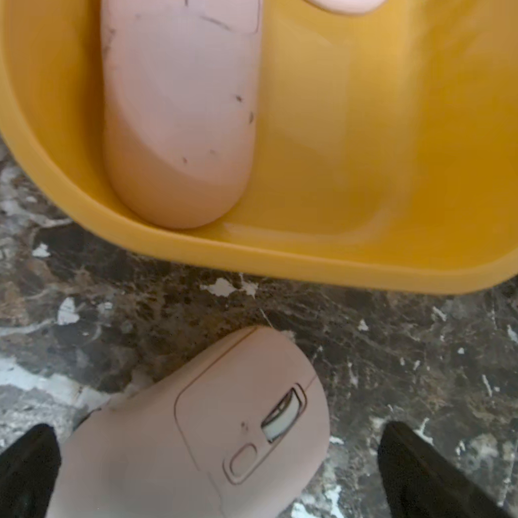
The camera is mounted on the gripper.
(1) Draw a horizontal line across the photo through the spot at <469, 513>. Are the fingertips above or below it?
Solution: above
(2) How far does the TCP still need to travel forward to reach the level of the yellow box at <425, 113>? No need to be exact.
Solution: 11 centimeters
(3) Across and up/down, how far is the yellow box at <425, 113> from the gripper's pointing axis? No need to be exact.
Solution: right by 10 centimeters, up by 7 centimeters
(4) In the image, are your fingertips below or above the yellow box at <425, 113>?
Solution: below
